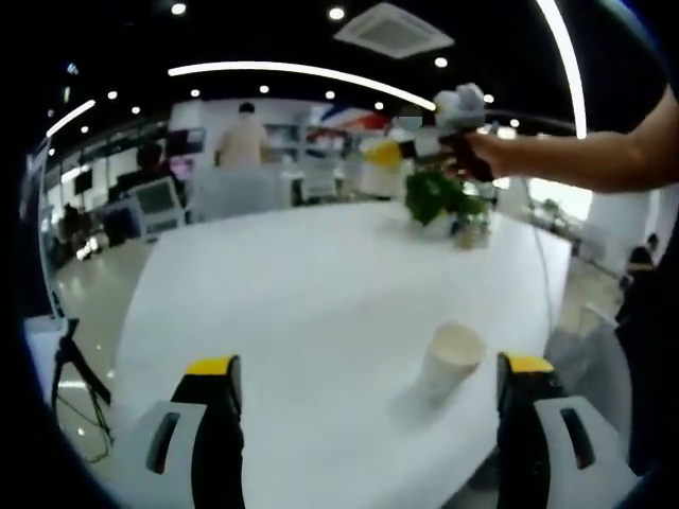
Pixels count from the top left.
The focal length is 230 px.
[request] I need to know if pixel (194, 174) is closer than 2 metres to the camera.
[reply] yep
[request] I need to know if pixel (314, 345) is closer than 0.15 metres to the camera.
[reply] nope
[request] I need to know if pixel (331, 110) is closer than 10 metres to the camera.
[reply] yep
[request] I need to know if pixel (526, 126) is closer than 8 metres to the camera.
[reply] yep
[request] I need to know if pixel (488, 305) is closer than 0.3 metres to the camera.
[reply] nope
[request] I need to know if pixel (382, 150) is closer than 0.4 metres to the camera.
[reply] yep
